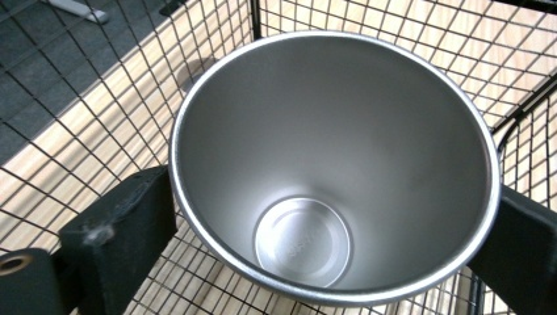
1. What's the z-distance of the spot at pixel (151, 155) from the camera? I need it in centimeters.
21.9 cm
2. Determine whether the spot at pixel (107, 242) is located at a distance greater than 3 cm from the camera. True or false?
true
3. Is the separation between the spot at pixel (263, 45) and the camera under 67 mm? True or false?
false
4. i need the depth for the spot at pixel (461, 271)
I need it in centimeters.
17.2 cm
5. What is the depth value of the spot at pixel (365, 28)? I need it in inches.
12.1 in
